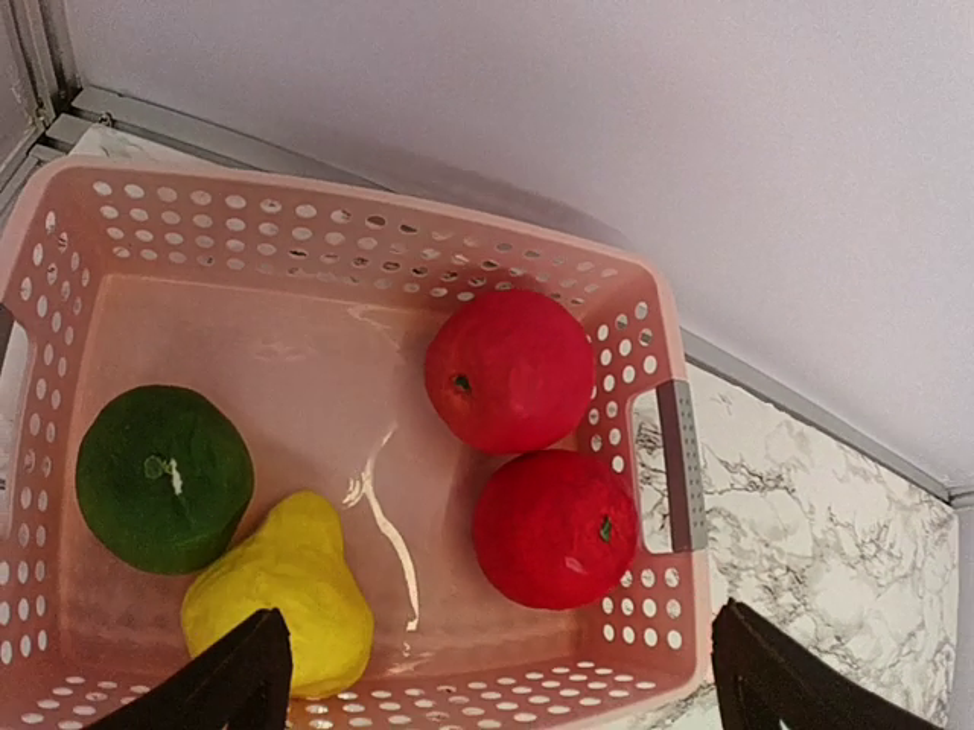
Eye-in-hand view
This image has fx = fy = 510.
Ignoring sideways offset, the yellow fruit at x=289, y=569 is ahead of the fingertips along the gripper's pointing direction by 2.3 in.
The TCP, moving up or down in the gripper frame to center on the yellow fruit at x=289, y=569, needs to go 1.7 in down.
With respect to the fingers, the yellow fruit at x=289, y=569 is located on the left.
